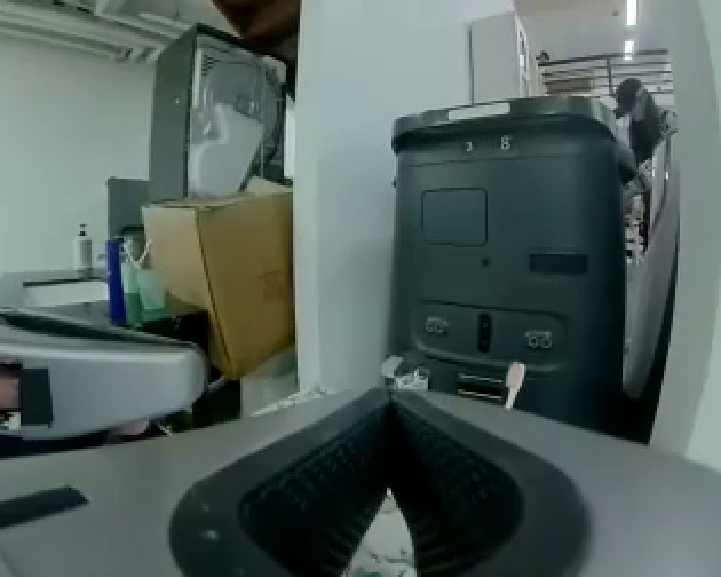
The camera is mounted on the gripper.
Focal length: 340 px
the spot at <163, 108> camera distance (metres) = 1.54
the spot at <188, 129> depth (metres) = 1.39
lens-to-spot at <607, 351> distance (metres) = 0.62
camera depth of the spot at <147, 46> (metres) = 2.34
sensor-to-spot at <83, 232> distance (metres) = 1.33
